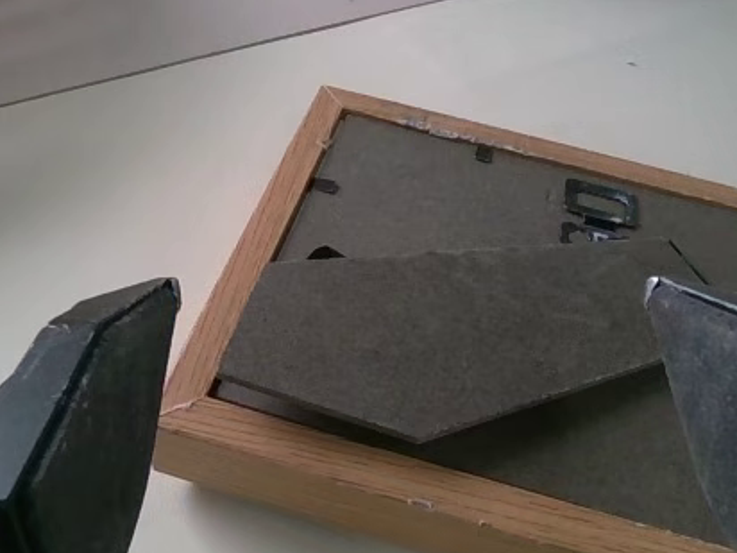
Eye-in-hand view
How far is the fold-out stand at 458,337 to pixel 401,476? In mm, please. 29 mm
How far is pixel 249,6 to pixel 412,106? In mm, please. 100 mm
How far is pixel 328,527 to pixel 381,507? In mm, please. 17 mm
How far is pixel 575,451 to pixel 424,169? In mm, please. 88 mm
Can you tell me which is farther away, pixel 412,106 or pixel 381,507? Pixel 412,106
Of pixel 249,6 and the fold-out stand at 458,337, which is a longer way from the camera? Pixel 249,6
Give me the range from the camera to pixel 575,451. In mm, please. 137 mm
